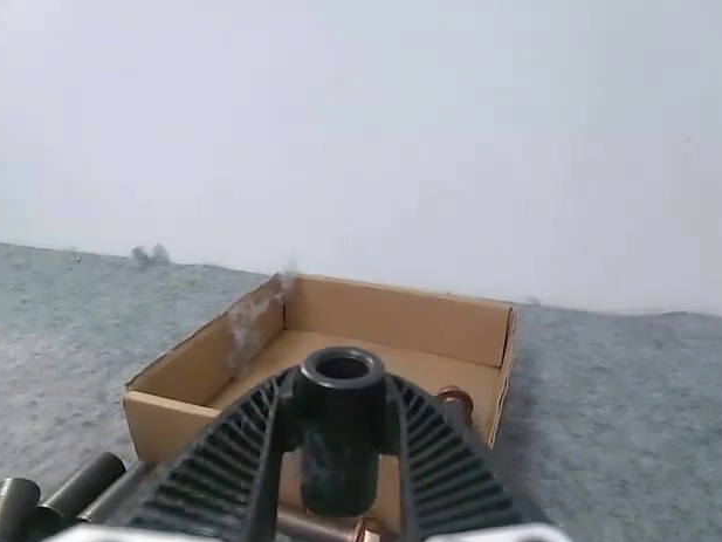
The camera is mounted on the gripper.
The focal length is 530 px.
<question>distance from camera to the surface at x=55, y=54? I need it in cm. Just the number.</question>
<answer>49.2</answer>
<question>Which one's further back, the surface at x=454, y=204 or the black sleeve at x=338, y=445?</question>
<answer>surface at x=454, y=204</answer>
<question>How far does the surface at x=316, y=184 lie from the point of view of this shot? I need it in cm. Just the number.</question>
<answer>48.1</answer>
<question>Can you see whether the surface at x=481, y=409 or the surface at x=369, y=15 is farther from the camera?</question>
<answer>surface at x=369, y=15</answer>
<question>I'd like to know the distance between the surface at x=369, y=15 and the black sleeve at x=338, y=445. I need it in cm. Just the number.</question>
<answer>38.2</answer>
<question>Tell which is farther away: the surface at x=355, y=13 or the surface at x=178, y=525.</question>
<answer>surface at x=355, y=13</answer>
